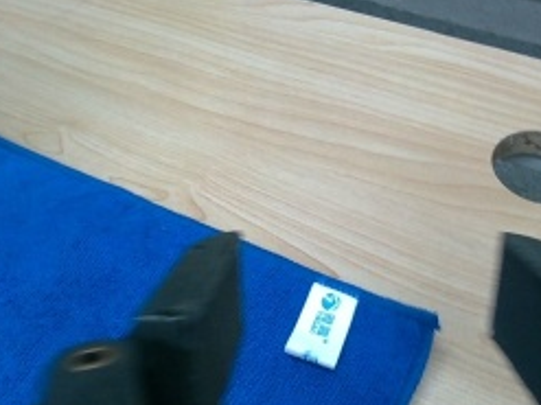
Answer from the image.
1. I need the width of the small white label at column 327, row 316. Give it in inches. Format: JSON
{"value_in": 0.7}
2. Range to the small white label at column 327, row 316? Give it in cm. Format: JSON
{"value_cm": 19.5}
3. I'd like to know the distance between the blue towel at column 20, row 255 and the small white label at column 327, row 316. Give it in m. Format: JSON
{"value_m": 0.148}
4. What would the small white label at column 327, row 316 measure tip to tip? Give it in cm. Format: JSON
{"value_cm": 3.0}
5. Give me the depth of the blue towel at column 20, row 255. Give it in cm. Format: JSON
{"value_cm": 22.2}
